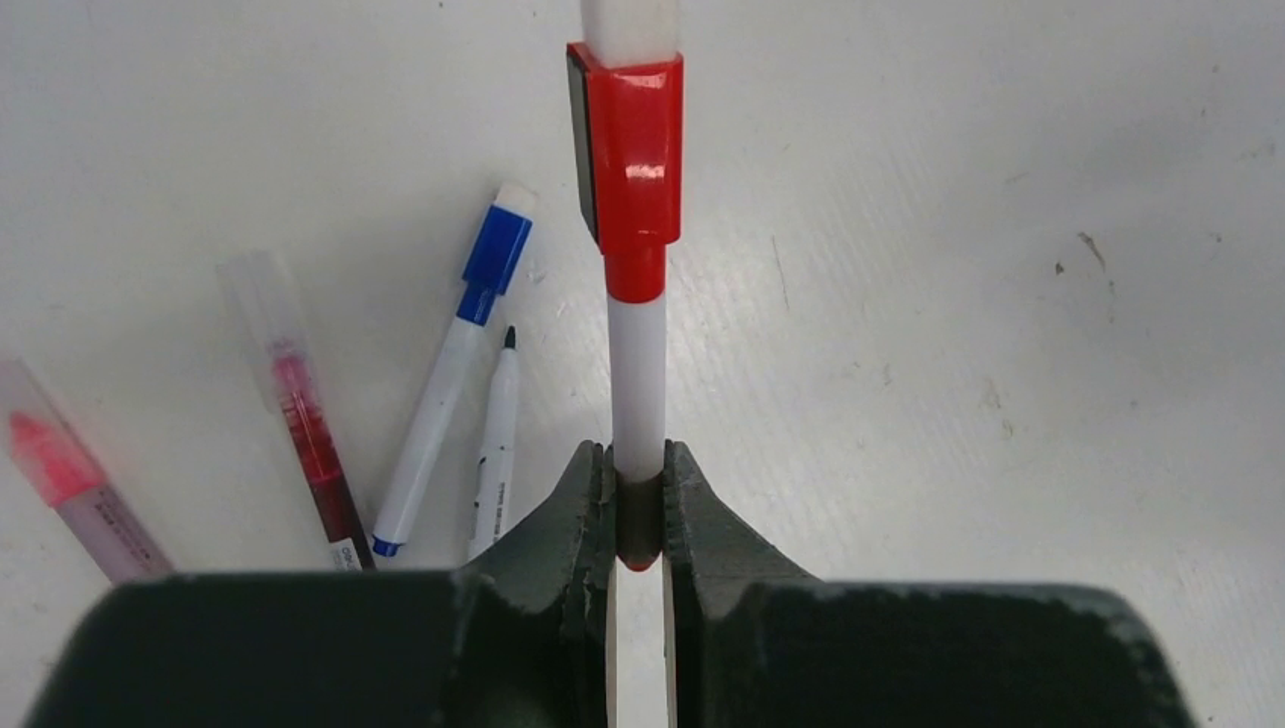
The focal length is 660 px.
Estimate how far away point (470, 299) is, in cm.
18.2
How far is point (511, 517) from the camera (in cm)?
19.5
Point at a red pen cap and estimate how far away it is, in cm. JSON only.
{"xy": [50, 455], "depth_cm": 16.8}
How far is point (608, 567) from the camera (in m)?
0.076
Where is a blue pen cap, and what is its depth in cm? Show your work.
Location: (506, 226)
Endpoints: (471, 320), (521, 187)
Span in the image = sqrt((521 - 471)^2 + (320 - 187)^2) = 142 px
Real span ≈ 4.1 cm
Depth = focal length * real span / span in the image = 660 * 4.1 / 142 = 19.1 cm
